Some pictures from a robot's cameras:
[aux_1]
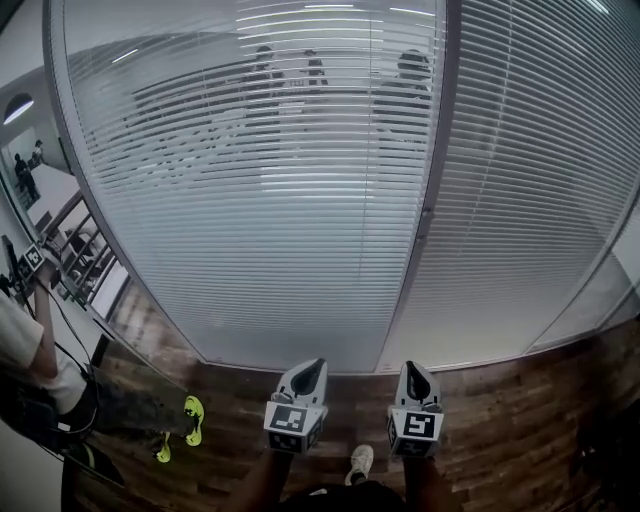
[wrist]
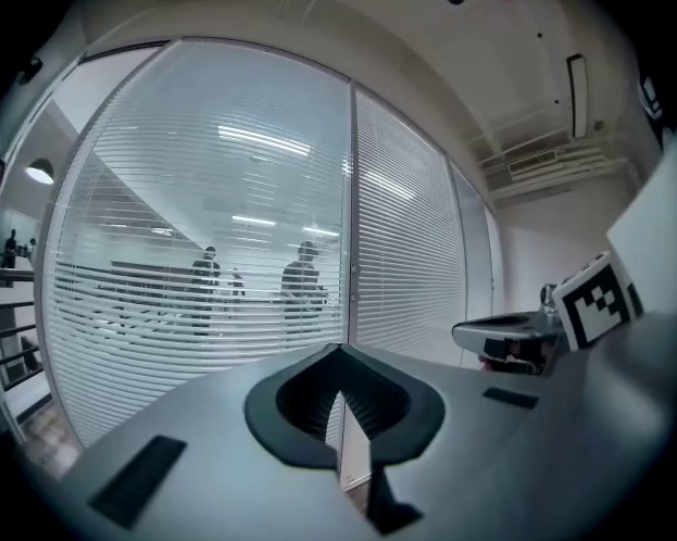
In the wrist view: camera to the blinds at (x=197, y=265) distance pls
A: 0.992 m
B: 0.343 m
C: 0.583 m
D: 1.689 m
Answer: B
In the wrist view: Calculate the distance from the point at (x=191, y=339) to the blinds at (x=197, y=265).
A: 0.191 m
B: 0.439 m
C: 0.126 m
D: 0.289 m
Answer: A
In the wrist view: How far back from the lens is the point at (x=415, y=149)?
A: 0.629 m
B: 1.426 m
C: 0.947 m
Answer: C
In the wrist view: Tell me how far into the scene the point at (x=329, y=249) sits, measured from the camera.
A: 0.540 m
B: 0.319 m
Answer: A
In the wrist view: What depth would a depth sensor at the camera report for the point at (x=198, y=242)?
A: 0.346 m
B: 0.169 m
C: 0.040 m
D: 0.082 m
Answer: A
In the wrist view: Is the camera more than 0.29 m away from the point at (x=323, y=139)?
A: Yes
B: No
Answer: A
